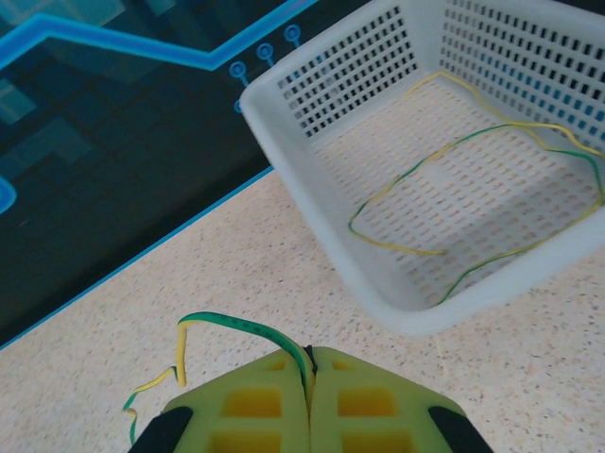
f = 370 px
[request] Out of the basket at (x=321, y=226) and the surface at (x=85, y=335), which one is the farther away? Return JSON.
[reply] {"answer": "surface at (x=85, y=335)"}
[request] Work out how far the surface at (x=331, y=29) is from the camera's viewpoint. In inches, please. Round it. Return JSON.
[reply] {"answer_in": 16}
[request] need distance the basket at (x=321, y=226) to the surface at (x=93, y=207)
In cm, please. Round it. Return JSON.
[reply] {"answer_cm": 33}
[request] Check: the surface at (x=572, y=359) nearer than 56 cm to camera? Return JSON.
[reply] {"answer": true}
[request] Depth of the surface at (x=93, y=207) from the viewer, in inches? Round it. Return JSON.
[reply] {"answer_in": 18}
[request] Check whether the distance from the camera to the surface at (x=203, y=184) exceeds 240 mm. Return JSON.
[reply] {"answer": true}
